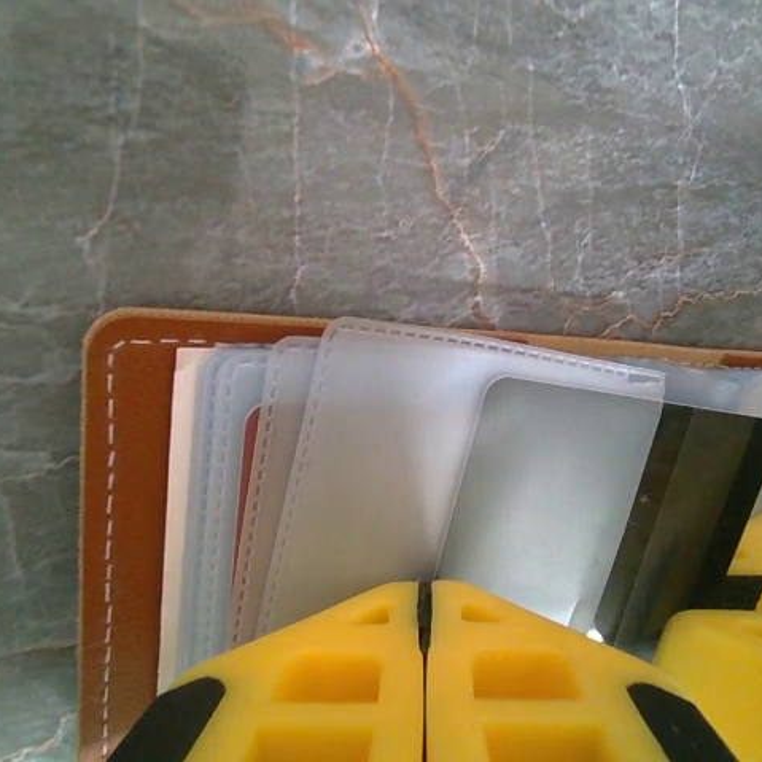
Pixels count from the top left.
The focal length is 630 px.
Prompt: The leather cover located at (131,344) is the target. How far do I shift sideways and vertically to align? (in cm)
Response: 3.4 centimeters to the left and 4.5 centimeters up.

